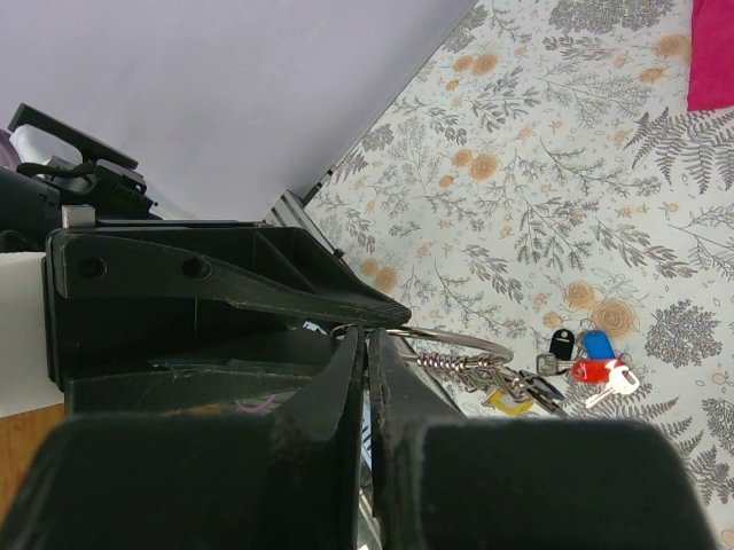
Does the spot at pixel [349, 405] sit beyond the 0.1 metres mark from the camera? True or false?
False
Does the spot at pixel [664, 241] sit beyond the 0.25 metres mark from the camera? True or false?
True
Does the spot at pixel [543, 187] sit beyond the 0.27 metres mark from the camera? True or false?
True
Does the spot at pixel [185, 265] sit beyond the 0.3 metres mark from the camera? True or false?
False
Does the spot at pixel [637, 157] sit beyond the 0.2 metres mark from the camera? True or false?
True
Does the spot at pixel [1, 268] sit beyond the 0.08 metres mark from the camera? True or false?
True
